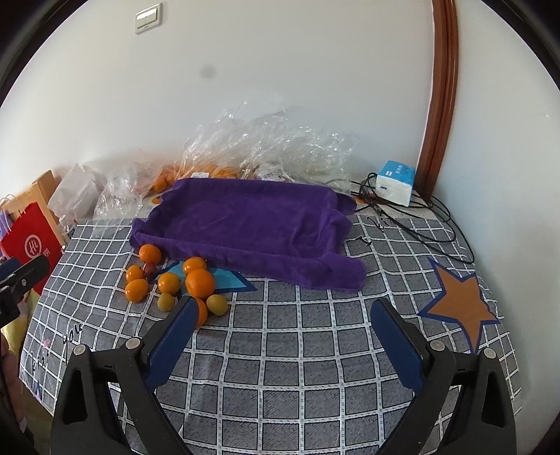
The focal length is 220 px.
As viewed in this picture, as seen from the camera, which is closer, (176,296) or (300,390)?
(300,390)

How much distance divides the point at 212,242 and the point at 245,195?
0.145 metres

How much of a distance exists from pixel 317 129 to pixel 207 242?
0.338m

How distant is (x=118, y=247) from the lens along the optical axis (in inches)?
13.28

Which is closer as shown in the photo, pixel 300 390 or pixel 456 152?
pixel 300 390

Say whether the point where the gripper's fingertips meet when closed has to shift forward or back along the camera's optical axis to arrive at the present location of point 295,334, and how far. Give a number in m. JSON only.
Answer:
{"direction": "forward", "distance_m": 0.110}

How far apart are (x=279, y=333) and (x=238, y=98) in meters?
0.523

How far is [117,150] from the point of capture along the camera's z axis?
0.506m

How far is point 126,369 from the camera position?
4.9 cm

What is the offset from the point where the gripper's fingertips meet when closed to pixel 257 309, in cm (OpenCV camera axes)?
(-3.5, 5.4, 13.6)

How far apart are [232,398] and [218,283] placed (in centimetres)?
16.2

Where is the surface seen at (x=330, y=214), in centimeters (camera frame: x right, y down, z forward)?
(7.7, -3.9, 35.1)

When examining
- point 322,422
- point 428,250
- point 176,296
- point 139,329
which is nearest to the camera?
point 322,422

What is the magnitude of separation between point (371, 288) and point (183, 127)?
0.587 m

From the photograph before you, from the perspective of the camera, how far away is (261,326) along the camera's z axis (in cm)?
24.8

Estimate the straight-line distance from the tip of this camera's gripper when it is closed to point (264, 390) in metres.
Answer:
0.135

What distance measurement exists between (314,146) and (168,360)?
0.481m

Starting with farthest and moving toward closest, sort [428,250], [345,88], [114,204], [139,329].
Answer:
[345,88] → [114,204] → [428,250] → [139,329]

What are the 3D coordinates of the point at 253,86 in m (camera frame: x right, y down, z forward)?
(-0.075, -0.376, 0.433)

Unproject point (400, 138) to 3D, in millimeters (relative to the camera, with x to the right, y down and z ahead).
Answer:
(334, -288, 506)

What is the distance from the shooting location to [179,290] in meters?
0.281

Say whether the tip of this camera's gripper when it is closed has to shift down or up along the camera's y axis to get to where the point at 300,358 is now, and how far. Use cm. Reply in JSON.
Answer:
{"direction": "down", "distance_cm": 9.8}

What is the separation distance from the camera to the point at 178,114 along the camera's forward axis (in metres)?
0.465

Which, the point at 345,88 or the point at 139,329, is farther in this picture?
the point at 345,88

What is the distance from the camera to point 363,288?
0.283m

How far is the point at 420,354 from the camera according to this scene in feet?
0.200

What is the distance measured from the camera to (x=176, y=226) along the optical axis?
14.85 inches
